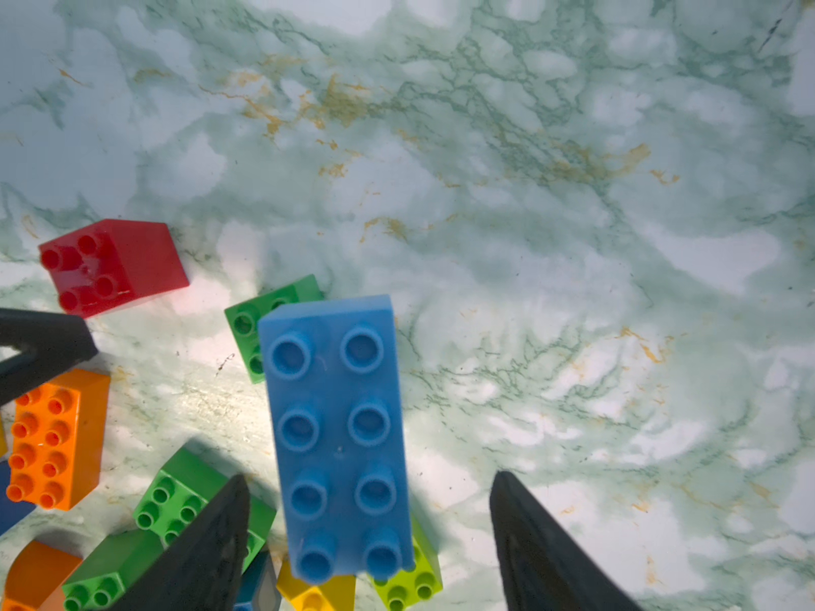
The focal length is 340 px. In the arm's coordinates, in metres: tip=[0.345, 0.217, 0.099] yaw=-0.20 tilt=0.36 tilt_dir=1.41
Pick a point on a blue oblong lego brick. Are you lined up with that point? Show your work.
Blue oblong lego brick: pixel (334, 434)
Spot straight below the gripper: (363, 493)
Gap right in the image ≈ -0.007 m
Gap up in the image ≈ 0.022 m
Image right, in the arm's axes = (cos(yaw), sin(yaw)) = (cos(-0.20), sin(-0.20)) = (0.980, -0.199)
Image up, in the arm's axes = (-sin(yaw), cos(yaw)) = (0.199, 0.980)
Move = gap right × image right + gap up × image up = -0.007 × (0.980, -0.199) + 0.022 × (0.199, 0.980) = (-0.002, 0.023) m
Target = tip + move = (0.345, 0.217) + (-0.002, 0.023) = (0.343, 0.240) m
Length of the move = √((-0.002)² + 0.023²) = 0.023 m
Lined up (within 0.02 m)? 0.023 ≥ 0.02, so no
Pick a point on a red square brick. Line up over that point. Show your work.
Red square brick: pixel (107, 265)
Spot straight below the gripper: (363, 493)
Gap right in the image ≈ -0.104 m
Gap up in the image ≈ 0.057 m
Image right, in the arm's axes = (cos(yaw), sin(yaw)) = (cos(-0.20), sin(-0.20)) = (0.980, -0.199)
Image up, in the arm's axes = (-sin(yaw), cos(yaw)) = (0.199, 0.980)
Move = gap right × image right + gap up × image up = -0.104 × (0.980, -0.199) + 0.057 × (0.199, 0.980) = (-0.091, 0.077) m
Target = tip + move = (0.345, 0.217) + (-0.091, 0.077) = (0.254, 0.294) m
Length of the move = √((-0.091)² + 0.077²) = 0.119 m
Lined up to begin with (within 0.02 m)? 0.119 ≥ 0.02, so no
